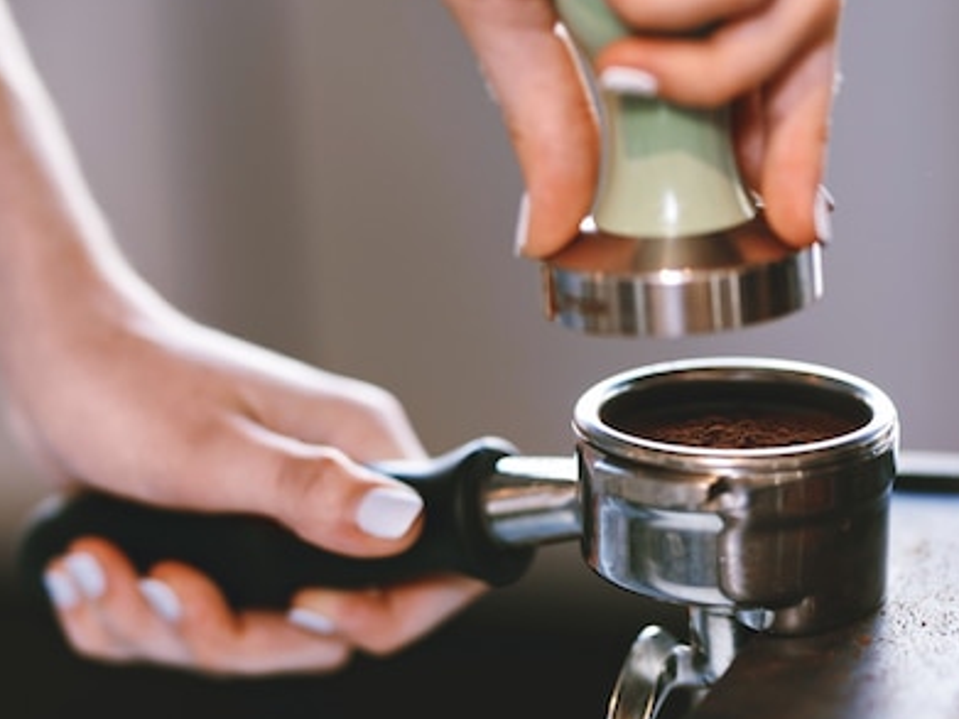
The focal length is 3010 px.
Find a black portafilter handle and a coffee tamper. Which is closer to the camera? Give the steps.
Black portafilter handle: at (280, 550), depth ≈ 70.4 cm
Coffee tamper: at (660, 173), depth ≈ 58.1 cm
Depths: 58.1 < 70.4
Closer: coffee tamper
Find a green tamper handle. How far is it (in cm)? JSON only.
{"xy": [646, 128], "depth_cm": 58.2}
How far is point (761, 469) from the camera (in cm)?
56.8
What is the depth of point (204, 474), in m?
0.72
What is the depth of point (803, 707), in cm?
55.6
